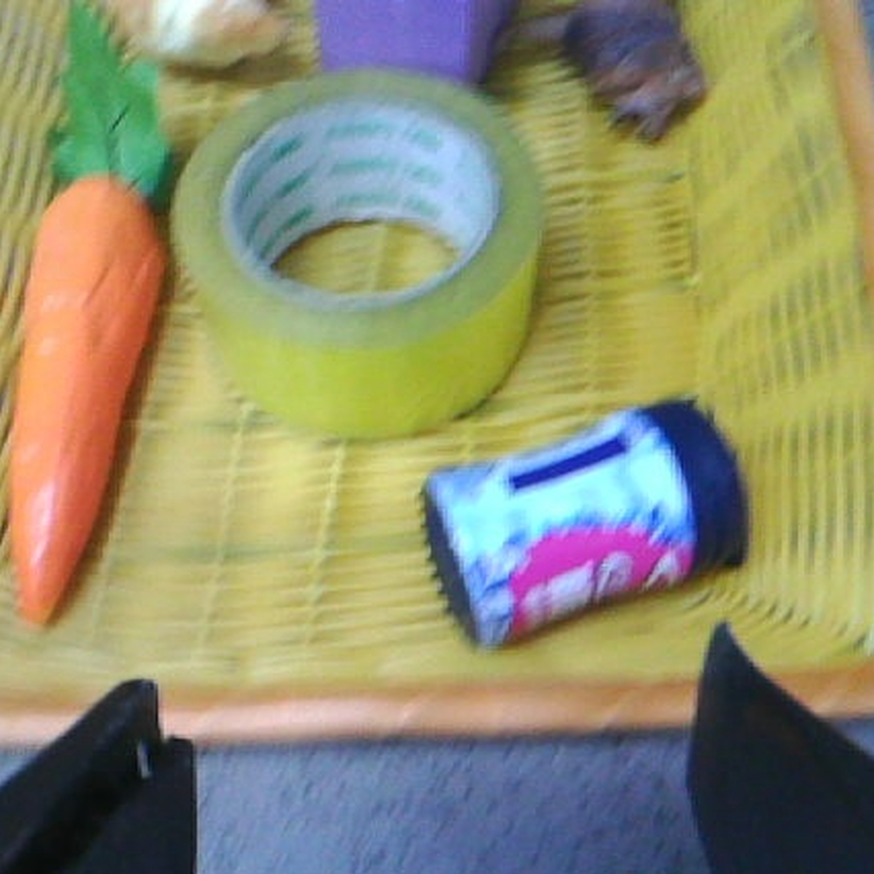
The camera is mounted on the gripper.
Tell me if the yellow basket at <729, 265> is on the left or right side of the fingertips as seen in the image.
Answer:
right
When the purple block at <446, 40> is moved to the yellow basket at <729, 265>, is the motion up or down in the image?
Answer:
down
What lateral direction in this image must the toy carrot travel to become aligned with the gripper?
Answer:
right
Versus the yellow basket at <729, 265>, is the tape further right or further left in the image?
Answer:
left
